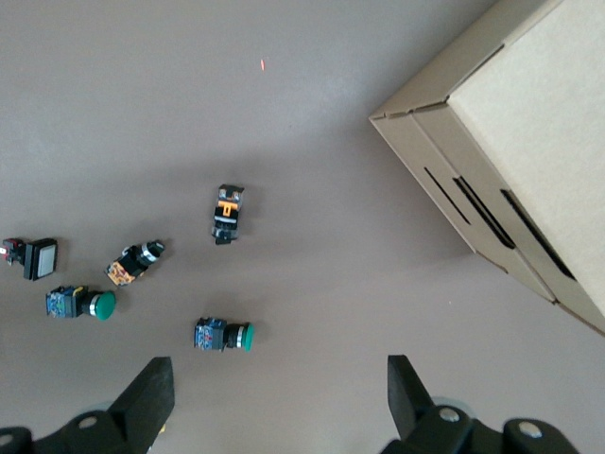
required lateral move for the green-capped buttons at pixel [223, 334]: Left
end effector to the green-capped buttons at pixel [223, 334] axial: 12.9 inches
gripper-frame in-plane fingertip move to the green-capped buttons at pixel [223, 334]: 3.9 inches to the left, then 4.9 inches down
